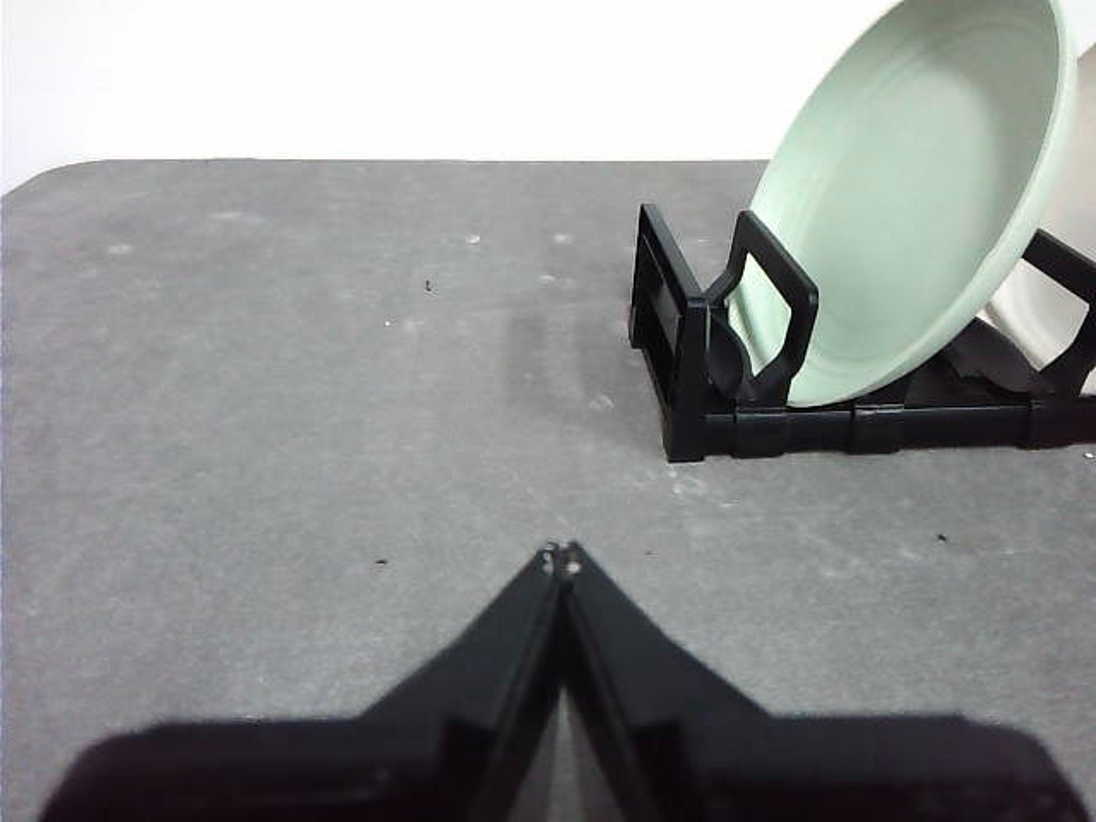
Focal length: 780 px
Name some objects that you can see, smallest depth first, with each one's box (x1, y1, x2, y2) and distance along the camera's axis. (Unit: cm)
1. light green plate: [731, 0, 1075, 406], 33.9 cm
2. black dish rack: [630, 204, 1096, 462], 37.1 cm
3. white plate: [986, 48, 1096, 394], 40.0 cm

